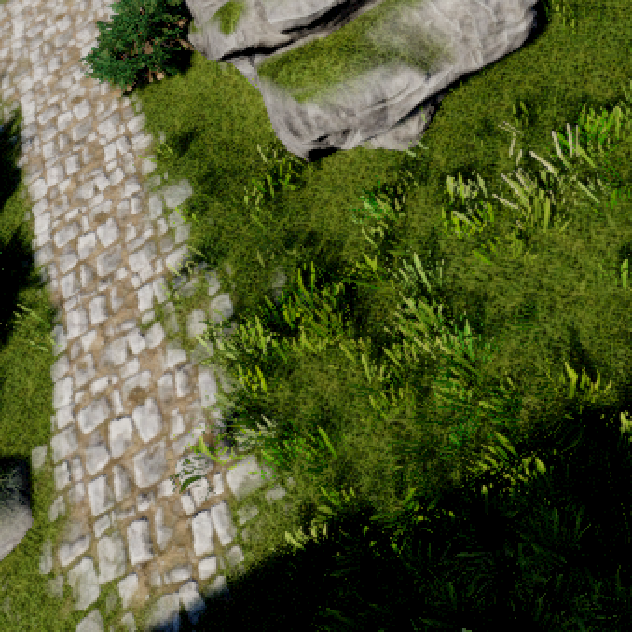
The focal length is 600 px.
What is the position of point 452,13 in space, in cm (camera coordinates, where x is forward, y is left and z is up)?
(568, -141, 312)

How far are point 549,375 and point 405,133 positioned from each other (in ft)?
11.1

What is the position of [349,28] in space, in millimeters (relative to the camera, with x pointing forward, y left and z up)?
(5973, -359, 3083)

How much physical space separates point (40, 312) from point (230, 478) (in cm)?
367

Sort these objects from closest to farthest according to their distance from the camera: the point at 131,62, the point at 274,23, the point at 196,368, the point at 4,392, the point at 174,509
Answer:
the point at 274,23 → the point at 174,509 → the point at 196,368 → the point at 4,392 → the point at 131,62

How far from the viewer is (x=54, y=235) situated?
8.45m

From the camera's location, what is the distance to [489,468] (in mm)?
5019

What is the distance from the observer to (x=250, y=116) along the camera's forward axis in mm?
8175

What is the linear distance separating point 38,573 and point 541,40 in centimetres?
811

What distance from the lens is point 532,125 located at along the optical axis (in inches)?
253

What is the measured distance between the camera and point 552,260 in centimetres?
572

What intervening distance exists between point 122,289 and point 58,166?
9.48ft

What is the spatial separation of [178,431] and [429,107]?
4.65 metres

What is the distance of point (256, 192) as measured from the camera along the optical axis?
25.0ft

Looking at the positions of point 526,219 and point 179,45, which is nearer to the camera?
point 526,219

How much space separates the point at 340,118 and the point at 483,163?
178 cm

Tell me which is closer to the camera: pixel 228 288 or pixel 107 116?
pixel 228 288

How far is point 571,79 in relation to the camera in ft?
21.2

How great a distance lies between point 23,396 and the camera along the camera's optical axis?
295 inches

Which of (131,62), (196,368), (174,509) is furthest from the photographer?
(131,62)

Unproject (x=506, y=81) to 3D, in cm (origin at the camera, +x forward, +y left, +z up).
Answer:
(686, -235, 290)

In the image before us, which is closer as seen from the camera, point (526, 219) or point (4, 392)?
point (526, 219)

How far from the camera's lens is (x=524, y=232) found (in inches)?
234
